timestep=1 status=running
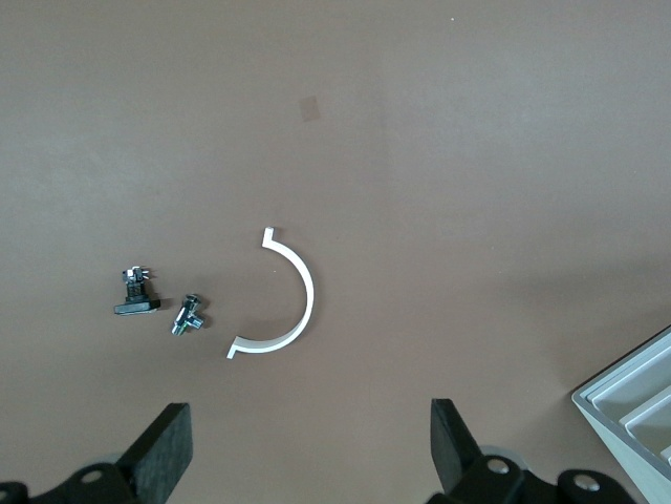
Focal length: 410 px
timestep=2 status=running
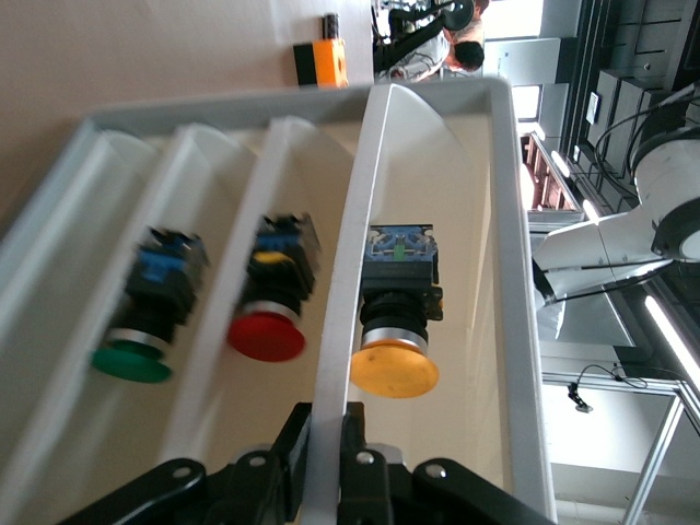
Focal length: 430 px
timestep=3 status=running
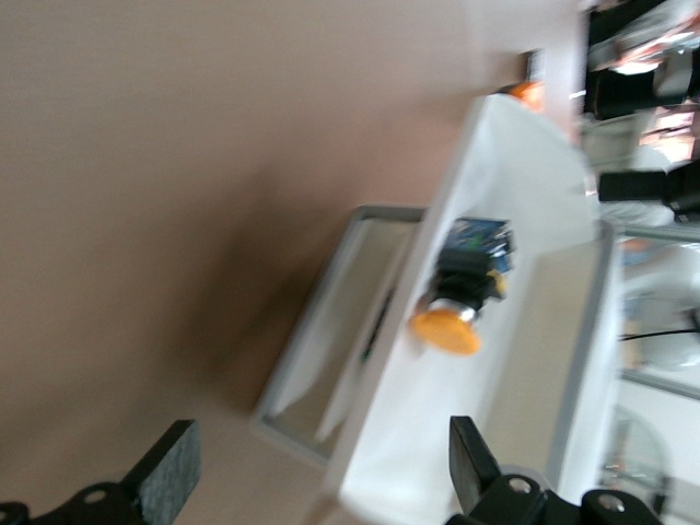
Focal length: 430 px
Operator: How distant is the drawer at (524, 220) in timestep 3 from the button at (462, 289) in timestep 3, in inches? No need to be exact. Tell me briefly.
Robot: About 6 in apart.
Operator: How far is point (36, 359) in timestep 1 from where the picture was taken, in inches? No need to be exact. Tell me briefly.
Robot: Looks like 23 in.
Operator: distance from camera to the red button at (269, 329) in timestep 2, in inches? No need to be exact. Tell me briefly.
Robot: Looks like 8 in.
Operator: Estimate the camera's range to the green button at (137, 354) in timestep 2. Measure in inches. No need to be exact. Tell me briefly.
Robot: It's about 8 in away.
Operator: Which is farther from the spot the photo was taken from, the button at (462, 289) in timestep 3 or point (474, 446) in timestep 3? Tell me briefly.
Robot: I'd go with the button at (462, 289) in timestep 3.
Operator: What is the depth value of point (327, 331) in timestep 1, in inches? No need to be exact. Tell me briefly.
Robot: Roughly 23 in from the viewpoint.
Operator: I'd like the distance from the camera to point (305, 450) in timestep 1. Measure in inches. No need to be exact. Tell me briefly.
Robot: It's roughly 24 in from the lens.
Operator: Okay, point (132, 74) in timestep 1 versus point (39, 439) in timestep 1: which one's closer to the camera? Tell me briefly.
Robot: Closer: point (132, 74) in timestep 1
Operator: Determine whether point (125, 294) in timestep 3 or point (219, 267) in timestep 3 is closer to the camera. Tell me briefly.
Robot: Point (125, 294) in timestep 3, by the look of it.
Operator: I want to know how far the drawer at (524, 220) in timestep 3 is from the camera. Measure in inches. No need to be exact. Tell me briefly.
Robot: The drawer at (524, 220) in timestep 3 sits about 15 in away.
